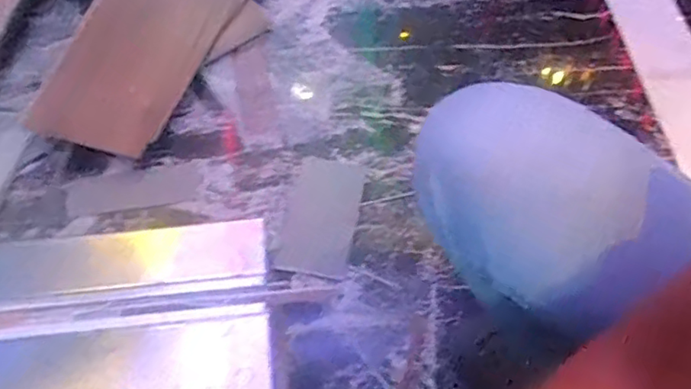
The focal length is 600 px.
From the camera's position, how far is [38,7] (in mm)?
997

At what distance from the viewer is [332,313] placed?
77.4cm

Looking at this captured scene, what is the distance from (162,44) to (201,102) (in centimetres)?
11.4

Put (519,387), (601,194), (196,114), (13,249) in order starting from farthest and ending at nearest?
(196,114), (13,249), (519,387), (601,194)

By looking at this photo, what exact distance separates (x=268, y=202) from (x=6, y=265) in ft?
1.150

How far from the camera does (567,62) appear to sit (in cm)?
97.4

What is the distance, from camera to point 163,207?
2.791 feet

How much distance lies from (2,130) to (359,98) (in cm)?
54.2

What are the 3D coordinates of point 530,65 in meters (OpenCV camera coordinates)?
(0.302, -0.211, 0.984)

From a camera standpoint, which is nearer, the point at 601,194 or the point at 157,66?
the point at 601,194

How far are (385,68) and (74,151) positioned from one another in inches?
19.27

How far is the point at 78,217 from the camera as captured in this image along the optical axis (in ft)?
2.730

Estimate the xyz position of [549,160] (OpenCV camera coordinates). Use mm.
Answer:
(141, -23, 416)

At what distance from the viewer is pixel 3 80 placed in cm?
93.5

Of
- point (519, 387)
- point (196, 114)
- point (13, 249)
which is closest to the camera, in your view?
point (519, 387)

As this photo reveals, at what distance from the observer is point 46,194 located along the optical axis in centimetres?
85.2

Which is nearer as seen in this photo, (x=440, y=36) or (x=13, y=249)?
(x=13, y=249)

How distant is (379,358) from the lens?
2.452ft

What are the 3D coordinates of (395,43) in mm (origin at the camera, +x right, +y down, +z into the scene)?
(83, -251, 1001)

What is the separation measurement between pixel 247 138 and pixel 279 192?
10.9 centimetres

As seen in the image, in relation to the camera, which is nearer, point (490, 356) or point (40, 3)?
point (490, 356)

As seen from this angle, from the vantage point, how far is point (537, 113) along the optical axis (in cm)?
42.0

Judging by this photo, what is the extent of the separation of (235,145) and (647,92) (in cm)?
64.6
